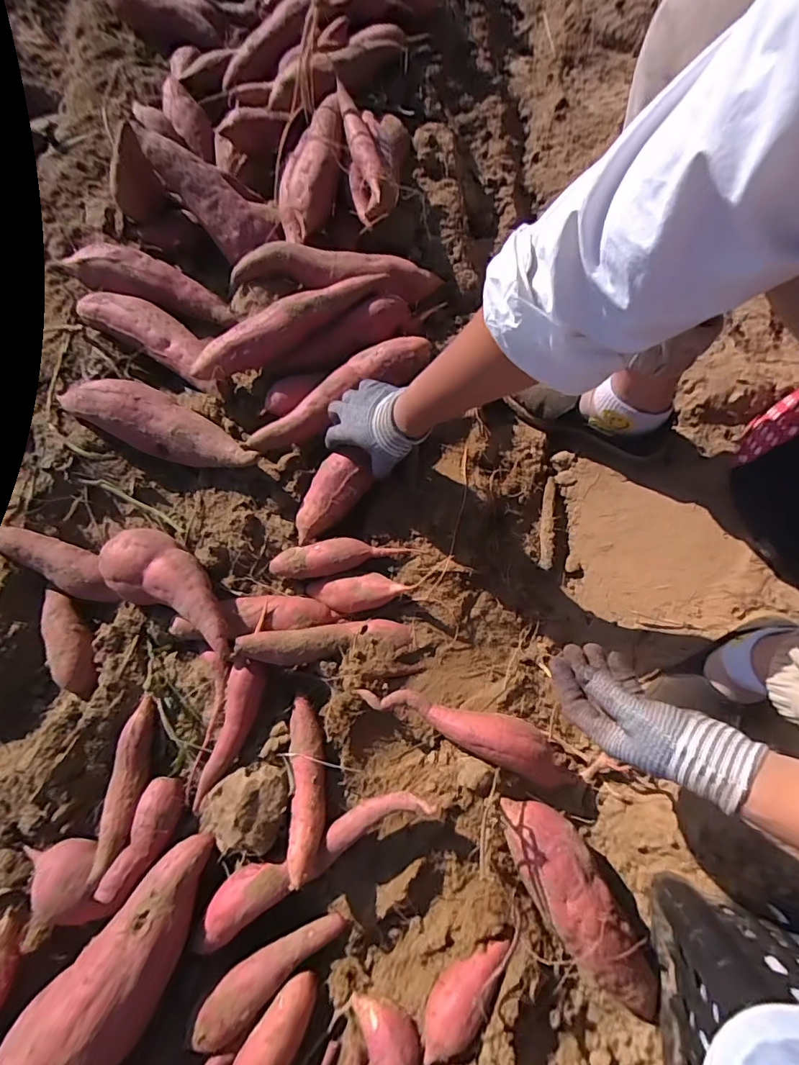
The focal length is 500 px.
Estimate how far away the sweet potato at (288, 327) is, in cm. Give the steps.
Endpoints: (197, 378), (383, 275)
True span ≈ 27.0 cm
Apparent span = √((383 - 197)² + (378 - 275)²) = 213 px
Distance from the camera = focal length · true span / apparent span = 500 · 27.0 / 213 = 63.4 cm
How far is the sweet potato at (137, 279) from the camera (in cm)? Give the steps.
Endpoints: (60, 261), (236, 317)
True span ≈ 25.2 cm
Apparent span = √((236 - 60)² + (317 - 261)²) = 185 px
Distance from the camera = focal length · true span / apparent span = 500 · 25.2 / 185 = 68.1 cm
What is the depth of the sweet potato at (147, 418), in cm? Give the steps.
Endpoints: (79, 384), (239, 468)
True span ≈ 22.7 cm
Apparent span = √((239 - 79)² + (468 - 384)²) = 181 px
Distance from the camera = focal length · true span / apparent span = 500 · 22.7 / 181 = 62.7 cm
